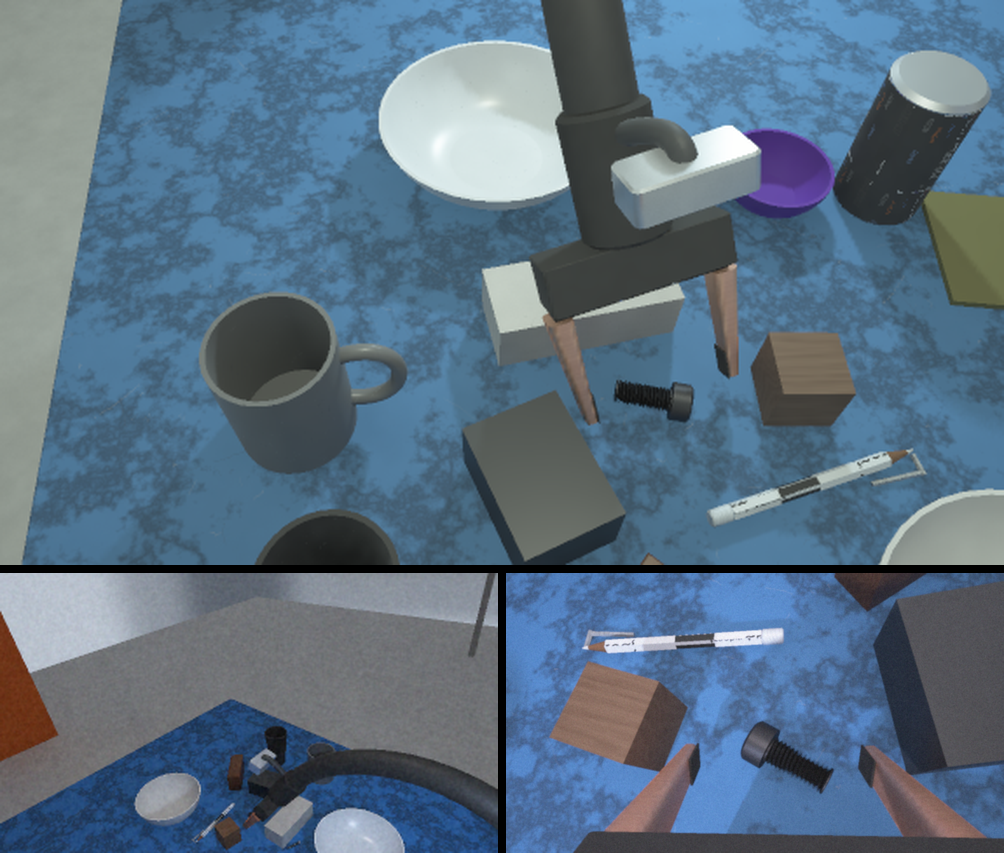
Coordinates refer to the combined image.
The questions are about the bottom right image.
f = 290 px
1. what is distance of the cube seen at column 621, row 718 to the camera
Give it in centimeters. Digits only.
14.8
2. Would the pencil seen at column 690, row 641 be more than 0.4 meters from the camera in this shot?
No.
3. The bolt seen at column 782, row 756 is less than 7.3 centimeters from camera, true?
No.
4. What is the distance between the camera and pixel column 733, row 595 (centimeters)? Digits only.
21.5
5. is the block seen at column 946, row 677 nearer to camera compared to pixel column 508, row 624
Yes.
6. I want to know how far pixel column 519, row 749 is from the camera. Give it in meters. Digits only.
0.200
